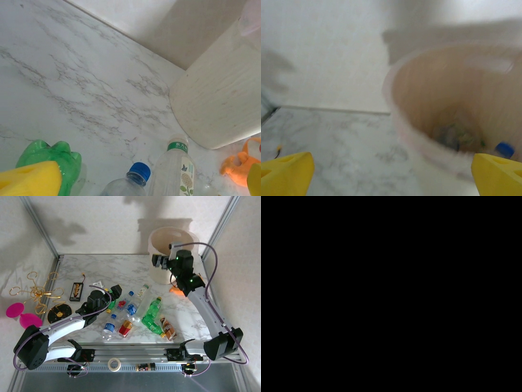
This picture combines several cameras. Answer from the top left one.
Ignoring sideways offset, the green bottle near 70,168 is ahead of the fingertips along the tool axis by eight centimetres.
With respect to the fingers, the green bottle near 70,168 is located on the left.
